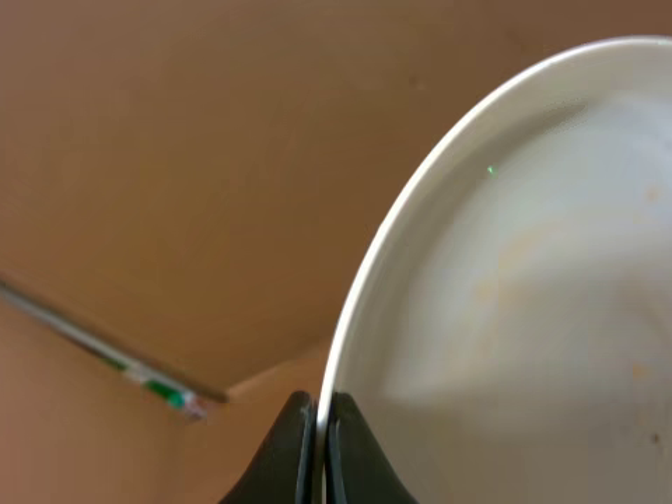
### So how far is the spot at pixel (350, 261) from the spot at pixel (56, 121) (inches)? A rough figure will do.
Measured point to point, the spot at pixel (350, 261) and the spot at pixel (56, 121) are 16 inches apart.

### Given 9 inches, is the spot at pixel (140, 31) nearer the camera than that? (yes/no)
No.

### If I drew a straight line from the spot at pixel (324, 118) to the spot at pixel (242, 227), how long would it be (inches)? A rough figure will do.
The segment joining the spot at pixel (324, 118) and the spot at pixel (242, 227) has a length of 8 inches.

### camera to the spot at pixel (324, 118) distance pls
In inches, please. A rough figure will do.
In camera coordinates, the spot at pixel (324, 118) has a depth of 20 inches.

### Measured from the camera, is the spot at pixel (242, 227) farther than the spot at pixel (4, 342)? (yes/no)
No.

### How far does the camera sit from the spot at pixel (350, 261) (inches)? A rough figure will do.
Measured from the camera, the spot at pixel (350, 261) is 26 inches away.

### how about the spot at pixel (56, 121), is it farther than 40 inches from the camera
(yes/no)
No.

